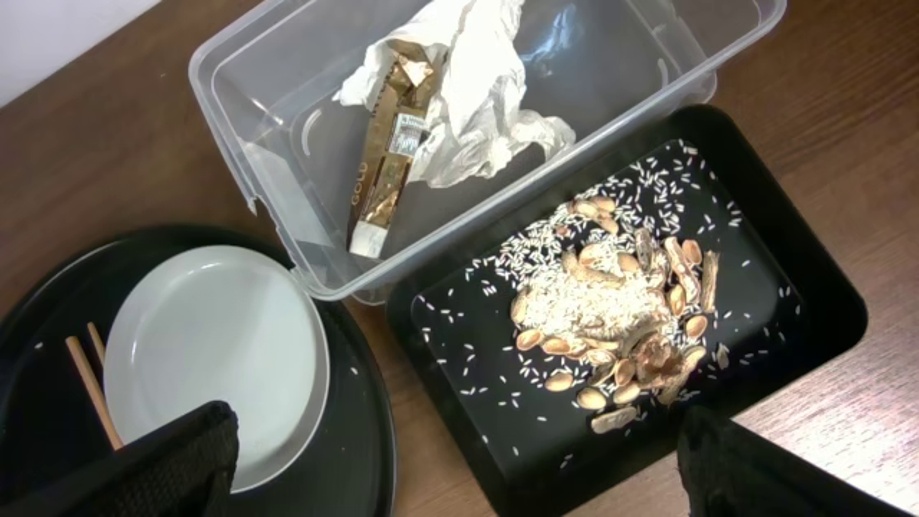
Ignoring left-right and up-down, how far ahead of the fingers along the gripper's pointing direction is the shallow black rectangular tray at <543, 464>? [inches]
Approx. 6.8 in.
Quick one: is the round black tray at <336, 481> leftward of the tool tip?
Yep
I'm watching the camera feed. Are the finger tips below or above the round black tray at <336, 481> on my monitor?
In the picture, the finger tips are above the round black tray at <336, 481>.
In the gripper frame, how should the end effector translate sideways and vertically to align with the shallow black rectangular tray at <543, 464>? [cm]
To line the gripper up with the shallow black rectangular tray at <543, 464> in its own frame, it should move 6.3 cm to the right and 20.6 cm down.
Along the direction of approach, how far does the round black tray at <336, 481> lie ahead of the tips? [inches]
The round black tray at <336, 481> is 7.0 in ahead.
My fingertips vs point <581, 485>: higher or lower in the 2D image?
The fingertips are higher in the 2D image.
